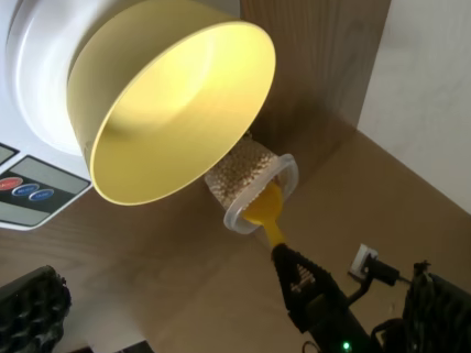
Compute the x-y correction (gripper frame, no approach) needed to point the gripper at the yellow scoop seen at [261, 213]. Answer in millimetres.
Right by 29 mm, then down by 203 mm.

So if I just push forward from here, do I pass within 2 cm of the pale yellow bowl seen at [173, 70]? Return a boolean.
False

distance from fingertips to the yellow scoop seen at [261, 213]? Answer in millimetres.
About 392 mm.

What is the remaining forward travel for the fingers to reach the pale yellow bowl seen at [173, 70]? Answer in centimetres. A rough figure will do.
About 15 cm.

